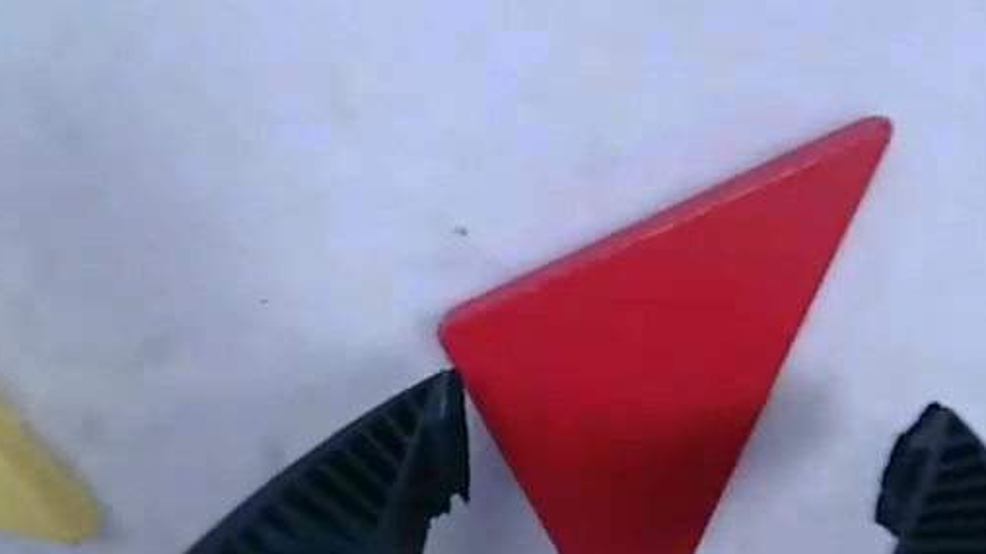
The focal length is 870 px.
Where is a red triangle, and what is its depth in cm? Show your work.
Position in the image: (673, 337)
Opposite edges: (511, 280), (766, 400)
Span in pixels = sqrt((766 - 511)^2 + (400 - 280)^2) = 282 px
Real span ≈ 4.1 cm
Distance from the camera = focal length * real span / span in pixels = 870 * 4.1 / 282 = 12.6 cm
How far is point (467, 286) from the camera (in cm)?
13.4
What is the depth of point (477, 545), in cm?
14.9
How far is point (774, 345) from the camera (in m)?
0.124
